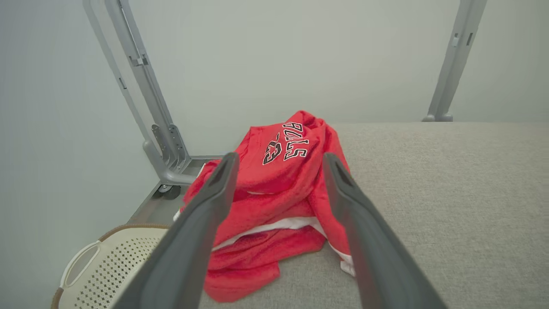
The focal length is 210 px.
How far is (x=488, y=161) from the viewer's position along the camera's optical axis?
0.312 metres

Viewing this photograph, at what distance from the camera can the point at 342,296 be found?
7.68 inches

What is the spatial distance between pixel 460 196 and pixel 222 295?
0.309 metres

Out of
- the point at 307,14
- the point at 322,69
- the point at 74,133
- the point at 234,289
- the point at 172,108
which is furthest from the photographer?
the point at 172,108

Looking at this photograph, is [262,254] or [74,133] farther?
[74,133]

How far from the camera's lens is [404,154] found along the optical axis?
0.347 meters

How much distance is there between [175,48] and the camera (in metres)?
0.685

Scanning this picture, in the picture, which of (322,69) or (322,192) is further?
(322,69)

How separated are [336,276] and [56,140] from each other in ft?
2.019

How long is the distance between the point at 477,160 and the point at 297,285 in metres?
0.334

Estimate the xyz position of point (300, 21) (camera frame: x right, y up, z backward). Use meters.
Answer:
(0.074, 0.369, -0.614)

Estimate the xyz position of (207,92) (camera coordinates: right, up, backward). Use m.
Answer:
(-0.247, 0.196, -0.762)

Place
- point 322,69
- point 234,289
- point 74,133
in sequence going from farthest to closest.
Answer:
point 322,69
point 74,133
point 234,289

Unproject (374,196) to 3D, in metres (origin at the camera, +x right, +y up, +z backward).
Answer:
(0.134, -0.067, -0.283)

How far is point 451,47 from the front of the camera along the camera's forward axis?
610 mm

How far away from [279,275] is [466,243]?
0.204 meters

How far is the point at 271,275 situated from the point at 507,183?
33.7cm

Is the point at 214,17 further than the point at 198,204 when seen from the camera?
Yes

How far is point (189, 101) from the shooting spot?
78.5 cm

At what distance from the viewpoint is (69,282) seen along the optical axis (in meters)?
0.446

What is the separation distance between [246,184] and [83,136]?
1.804 ft

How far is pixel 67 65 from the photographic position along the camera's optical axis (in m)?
0.466

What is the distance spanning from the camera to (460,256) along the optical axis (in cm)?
20.8
